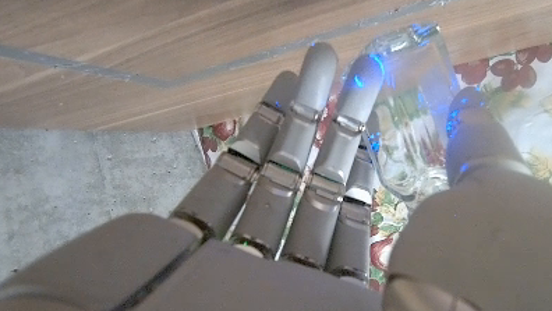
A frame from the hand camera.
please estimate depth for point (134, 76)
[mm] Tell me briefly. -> Point (134, 76) is at a depth of 316 millimetres.
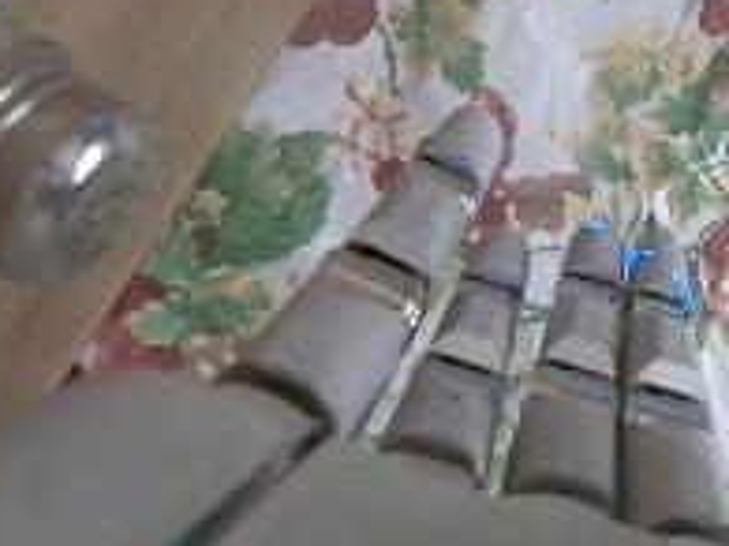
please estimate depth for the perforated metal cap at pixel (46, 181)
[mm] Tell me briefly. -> The perforated metal cap at pixel (46, 181) is at a depth of 157 millimetres.
